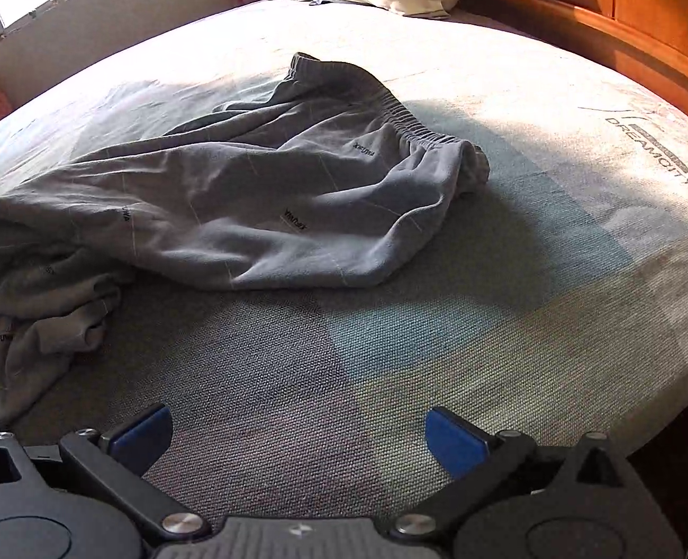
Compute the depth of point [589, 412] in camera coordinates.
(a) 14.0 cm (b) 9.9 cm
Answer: (a)
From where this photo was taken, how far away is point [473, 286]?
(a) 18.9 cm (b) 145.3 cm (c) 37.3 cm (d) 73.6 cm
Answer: (a)
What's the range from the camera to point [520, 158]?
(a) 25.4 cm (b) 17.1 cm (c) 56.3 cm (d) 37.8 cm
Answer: (a)
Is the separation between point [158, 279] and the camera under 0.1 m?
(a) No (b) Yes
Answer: (a)
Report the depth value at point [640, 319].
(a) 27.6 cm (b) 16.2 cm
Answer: (b)
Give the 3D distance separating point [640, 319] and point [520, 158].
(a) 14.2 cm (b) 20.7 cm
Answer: (a)
